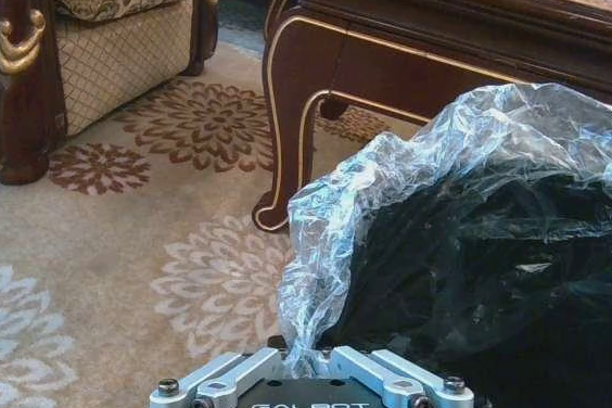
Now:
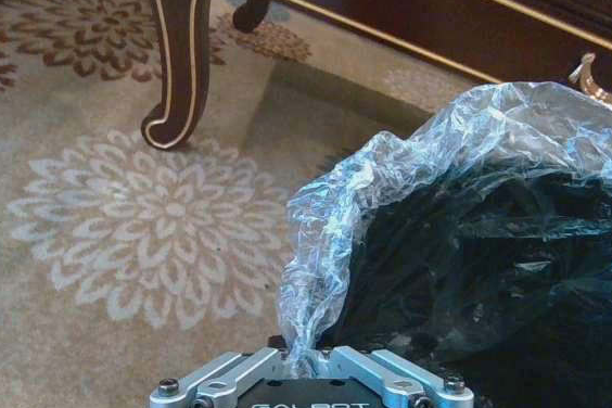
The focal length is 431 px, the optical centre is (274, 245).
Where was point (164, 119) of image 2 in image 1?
[273, 205]
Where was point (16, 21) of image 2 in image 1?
[148, 127]
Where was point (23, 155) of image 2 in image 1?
[159, 240]
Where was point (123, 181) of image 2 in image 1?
[239, 261]
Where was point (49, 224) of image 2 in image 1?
[183, 299]
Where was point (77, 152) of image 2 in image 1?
[200, 236]
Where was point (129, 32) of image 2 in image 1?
[234, 127]
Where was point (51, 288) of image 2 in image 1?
[188, 355]
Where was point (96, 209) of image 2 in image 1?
[218, 287]
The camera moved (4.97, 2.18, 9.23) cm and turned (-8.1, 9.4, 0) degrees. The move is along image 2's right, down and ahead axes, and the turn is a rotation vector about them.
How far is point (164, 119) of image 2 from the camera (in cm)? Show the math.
In image 1: (273, 205)
Lens distortion: small
With the camera's turn undone = (273, 205) rotated by (8.1, -9.4, 0) degrees = (201, 141)
Shift in x = 201 - 164 = 37 px
Pixels from centre = 201 - 274 = -73 px
Depth = (focal length · move right - pixels from centre · move ahead) / shift = (431 · 4.97 - (-73) · 9.23) / 37 = (2142.07 - (-673.79)) / 37 = 2815.86 / 37 = 76.1 cm
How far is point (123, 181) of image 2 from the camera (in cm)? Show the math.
In image 1: (239, 261)
Lens distortion: small
With the camera's turn undone = (239, 261) rotated by (8.1, -9.4, 0) degrees = (166, 199)
Shift in x = 166 - 123 = 43 px
Pixels from centre = 166 - 274 = -108 px
Depth = (focal length · move right - pixels from centre · move ahead) / shift = (431 · 4.97 - (-108) · 9.23) / 43 = (2142.07 - (-996.84)) / 43 = 3138.91 / 43 = 73.0 cm
